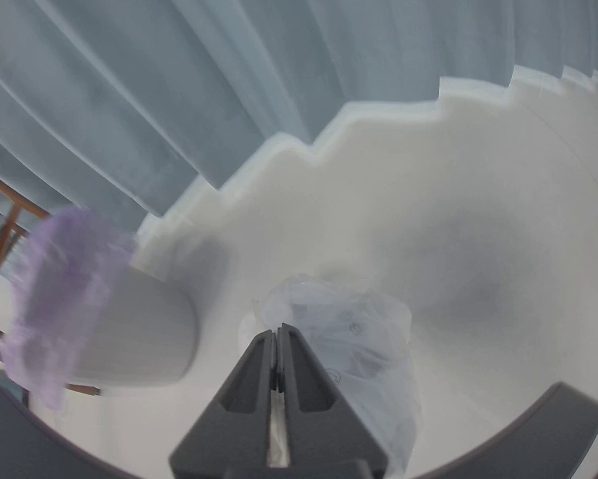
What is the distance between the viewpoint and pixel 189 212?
1.453ft

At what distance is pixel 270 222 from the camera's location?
0.314 metres

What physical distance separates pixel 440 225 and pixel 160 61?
436 millimetres

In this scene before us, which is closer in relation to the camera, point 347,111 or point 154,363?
point 154,363

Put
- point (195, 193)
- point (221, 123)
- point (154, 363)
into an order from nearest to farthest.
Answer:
point (154, 363), point (221, 123), point (195, 193)

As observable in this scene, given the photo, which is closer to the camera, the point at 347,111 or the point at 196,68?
the point at 196,68

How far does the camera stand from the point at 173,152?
384 mm

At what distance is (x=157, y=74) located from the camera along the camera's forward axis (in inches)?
8.00

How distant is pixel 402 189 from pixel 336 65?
0.804 ft

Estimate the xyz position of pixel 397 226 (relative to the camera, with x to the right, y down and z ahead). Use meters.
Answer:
(0.112, -0.014, 0.222)

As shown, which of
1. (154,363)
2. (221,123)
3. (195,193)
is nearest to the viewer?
(154,363)

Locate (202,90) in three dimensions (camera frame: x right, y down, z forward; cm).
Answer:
(-15.6, -24.7, 26.3)

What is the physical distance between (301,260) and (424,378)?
0.608ft

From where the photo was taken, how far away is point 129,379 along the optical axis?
178mm

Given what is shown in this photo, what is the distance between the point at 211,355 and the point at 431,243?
31.2 centimetres

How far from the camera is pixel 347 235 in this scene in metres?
0.245

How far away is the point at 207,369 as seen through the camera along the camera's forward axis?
0.243 meters

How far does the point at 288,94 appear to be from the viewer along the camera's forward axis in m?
0.254

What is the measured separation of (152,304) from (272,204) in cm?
23.6

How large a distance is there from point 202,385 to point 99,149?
0.470 m

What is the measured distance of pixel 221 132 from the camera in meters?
0.324

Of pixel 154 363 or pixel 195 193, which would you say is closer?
pixel 154 363

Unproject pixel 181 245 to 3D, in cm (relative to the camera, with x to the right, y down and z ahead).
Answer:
(-25.2, 1.6, 39.8)
